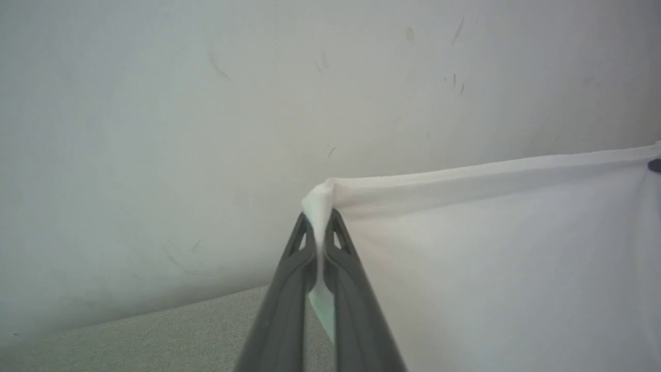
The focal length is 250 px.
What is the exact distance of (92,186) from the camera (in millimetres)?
297

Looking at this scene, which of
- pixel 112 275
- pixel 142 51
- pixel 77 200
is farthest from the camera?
pixel 112 275

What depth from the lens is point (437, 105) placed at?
1.085ft

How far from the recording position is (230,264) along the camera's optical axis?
16.54 inches

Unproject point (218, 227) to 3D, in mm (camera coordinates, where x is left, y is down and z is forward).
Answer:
(161, 70, 371)

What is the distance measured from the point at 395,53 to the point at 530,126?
266 mm

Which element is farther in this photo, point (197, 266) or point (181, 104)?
point (197, 266)

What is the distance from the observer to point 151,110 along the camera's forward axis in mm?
264

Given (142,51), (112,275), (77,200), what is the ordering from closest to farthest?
(142,51) < (77,200) < (112,275)

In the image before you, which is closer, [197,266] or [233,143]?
[233,143]

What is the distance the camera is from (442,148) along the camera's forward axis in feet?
1.223

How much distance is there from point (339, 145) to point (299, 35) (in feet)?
0.445

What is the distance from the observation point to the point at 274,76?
0.271m

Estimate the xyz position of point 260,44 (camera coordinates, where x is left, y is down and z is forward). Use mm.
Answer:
(68, -135, 252)

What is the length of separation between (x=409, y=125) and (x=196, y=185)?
0.290 m

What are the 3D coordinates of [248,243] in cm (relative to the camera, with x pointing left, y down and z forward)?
(12.7, 10.2, 40.1)

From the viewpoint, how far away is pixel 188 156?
30.0 cm

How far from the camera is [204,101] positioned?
0.270m

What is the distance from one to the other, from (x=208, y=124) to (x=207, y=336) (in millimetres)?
229

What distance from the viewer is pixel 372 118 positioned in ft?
1.058

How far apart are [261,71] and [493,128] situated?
1.103ft

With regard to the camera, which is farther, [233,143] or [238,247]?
[238,247]

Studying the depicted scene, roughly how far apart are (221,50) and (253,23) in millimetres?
41
